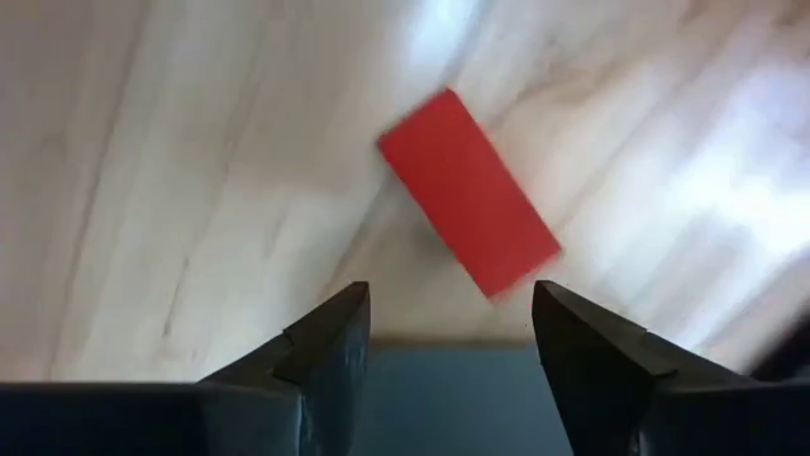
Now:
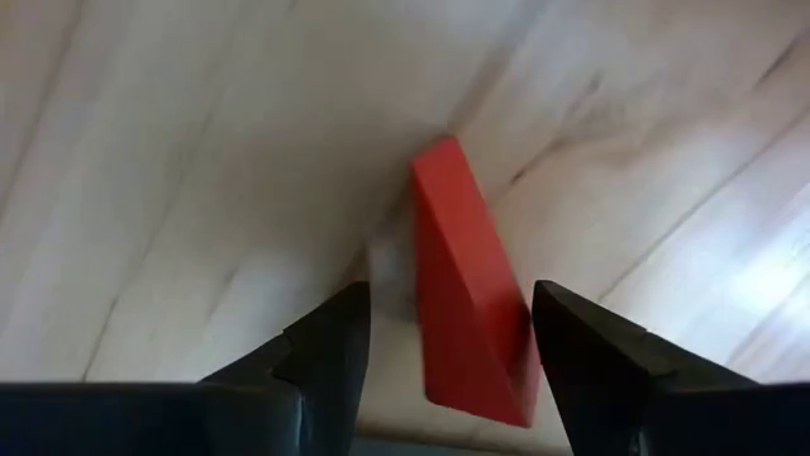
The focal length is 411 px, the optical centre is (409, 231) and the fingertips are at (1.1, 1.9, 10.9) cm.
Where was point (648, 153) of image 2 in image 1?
[599, 92]
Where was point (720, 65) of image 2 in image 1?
[652, 10]
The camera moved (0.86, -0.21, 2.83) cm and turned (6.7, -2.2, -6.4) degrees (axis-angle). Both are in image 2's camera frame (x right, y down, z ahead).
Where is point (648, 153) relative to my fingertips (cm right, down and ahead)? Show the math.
Match in image 1: (599, 92)
Lens distortion: small
Without the rotation = (599, 92) rotated by (-6.7, 2.2, 6.4) degrees = (624, 164)
Parallax in x = 624 - 648 = -24 px
Pixels from centre = 624 - 409 = 215 px
Depth = (focal length * move right - pixels from centre * move ahead) / parallax = (411 * 0.86 - 215 * 2.83) / (-24) = (353.46 - 608.45) / (-24) = -254.99 / (-24) = 10.6 cm
Right of the camera = (x - centre x) * depth / focal length = (648 - 409) * 10.6 / 411 = 6.2 cm
Down from the camera = (y - centre y) * depth / focal length = (153 - 231) * 10.6 / 411 = -2.0 cm
Offset = (right, down, depth) - fingertips = (6.2, -2.0, 10.6) - (1.1, 1.9, 10.9) = (5.1, -3.9, -0.3) cm
Would closing now pinch that exact spot? no
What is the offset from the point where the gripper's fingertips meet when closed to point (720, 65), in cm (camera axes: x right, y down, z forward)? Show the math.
Match in image 1: (652, 10)
Lens distortion: small
Without the rotation = (652, 10) rotated by (-6.7, 2.2, 6.4) degrees = (681, 92)
Parallax in x = 681 - 720 = -39 px
Pixels from centre = 681 - 409 = 272 px
Depth = (focal length * move right - pixels from centre * move ahead) / parallax = (411 * 0.86 - 272 * 2.83) / (-39) = (353.46 - 769.76) / (-39) = -416.3 / (-39) = 10.7 cm
Right of the camera = (x - centre x) * depth / focal length = (720 - 409) * 10.7 / 411 = 8.1 cm
Down from the camera = (y - centre y) * depth / focal length = (65 - 231) * 10.7 / 411 = -4.3 cm
Offset = (right, down, depth) - fingertips = (8.1, -4.3, 10.7) - (1.1, 1.9, 10.9) = (7.0, -6.2, -0.2) cm
Would closing now pinch that exact spot? no
